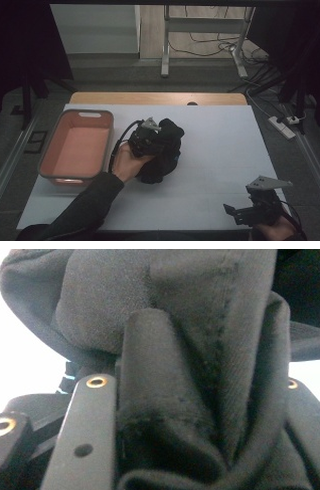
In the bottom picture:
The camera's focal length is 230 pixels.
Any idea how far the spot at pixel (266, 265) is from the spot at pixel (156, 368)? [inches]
about 1.8 inches
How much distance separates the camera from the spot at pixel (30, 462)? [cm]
about 6.4 centimetres
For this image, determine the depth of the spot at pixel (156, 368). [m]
about 0.069 metres
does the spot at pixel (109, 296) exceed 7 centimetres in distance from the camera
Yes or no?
yes
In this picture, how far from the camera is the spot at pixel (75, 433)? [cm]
about 6.3 centimetres
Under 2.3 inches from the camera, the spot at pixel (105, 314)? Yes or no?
no
